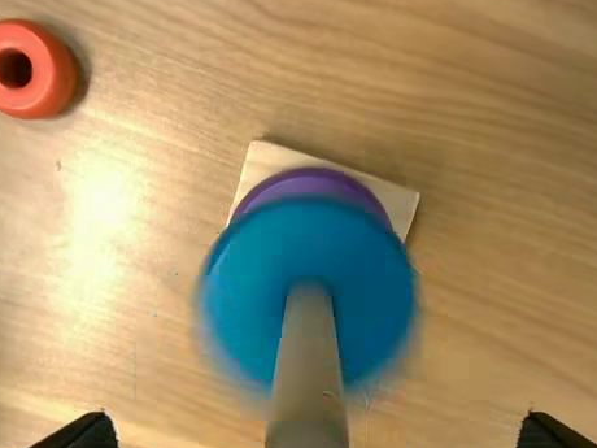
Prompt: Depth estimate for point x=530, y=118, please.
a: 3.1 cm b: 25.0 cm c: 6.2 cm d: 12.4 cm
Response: b

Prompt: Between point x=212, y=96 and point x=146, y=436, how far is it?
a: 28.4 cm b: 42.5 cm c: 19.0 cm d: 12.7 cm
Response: c

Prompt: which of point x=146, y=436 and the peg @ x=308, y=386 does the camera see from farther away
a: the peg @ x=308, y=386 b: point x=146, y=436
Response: b

